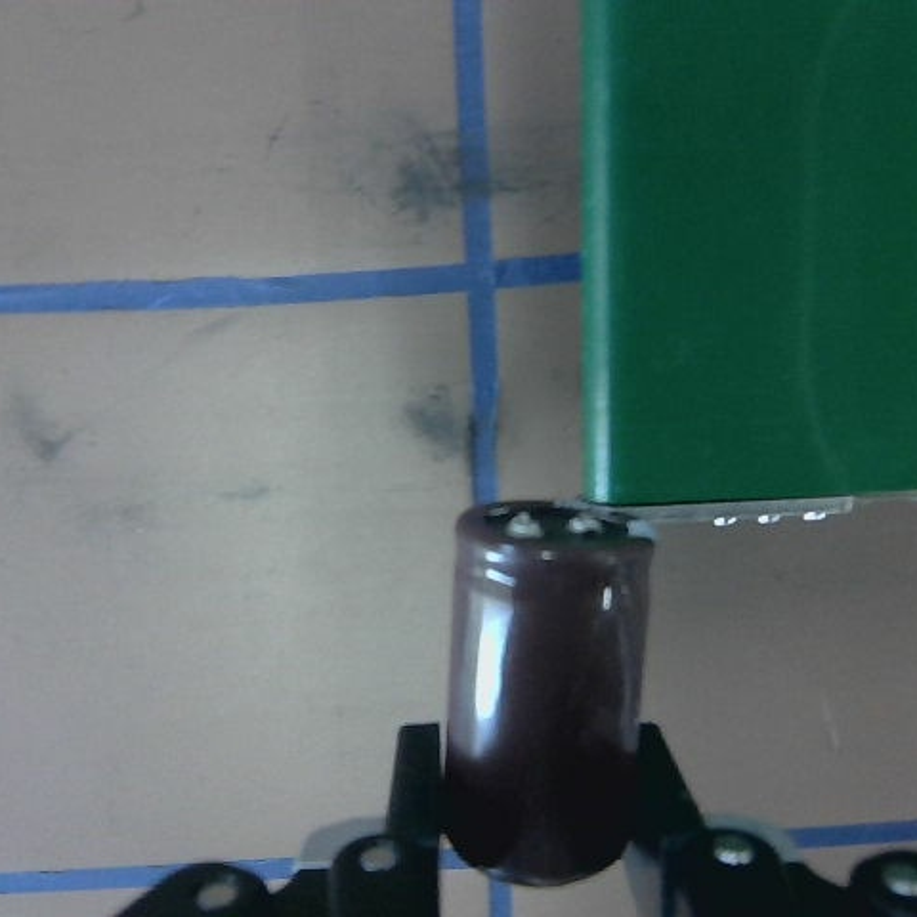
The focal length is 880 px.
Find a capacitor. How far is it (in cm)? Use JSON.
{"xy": [553, 574], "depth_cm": 12.4}
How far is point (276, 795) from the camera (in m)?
0.361
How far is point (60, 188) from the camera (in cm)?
31.2
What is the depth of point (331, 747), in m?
0.358
